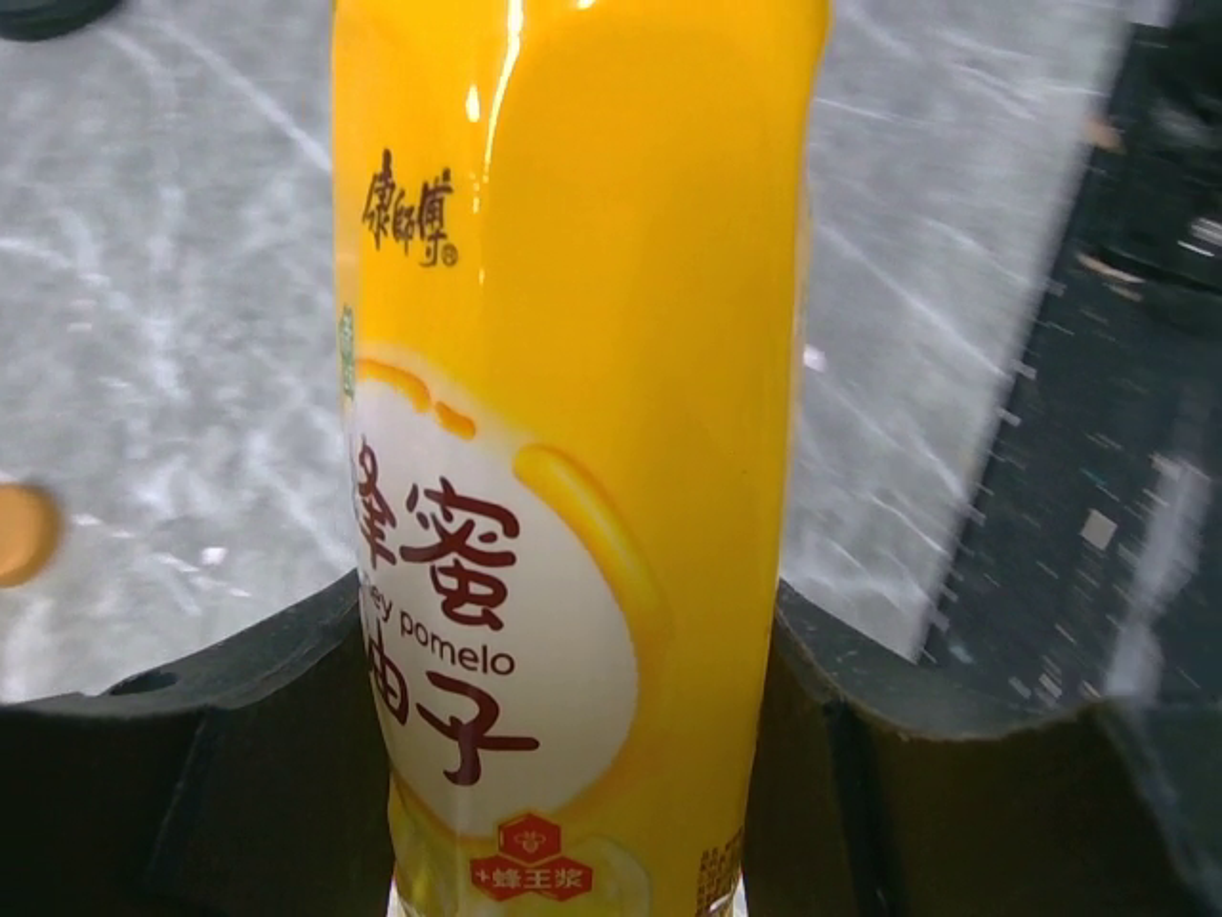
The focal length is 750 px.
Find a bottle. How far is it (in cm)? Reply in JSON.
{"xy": [575, 230], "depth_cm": 5.8}
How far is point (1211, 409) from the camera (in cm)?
27.6
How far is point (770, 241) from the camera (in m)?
0.064
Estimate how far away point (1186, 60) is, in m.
0.303
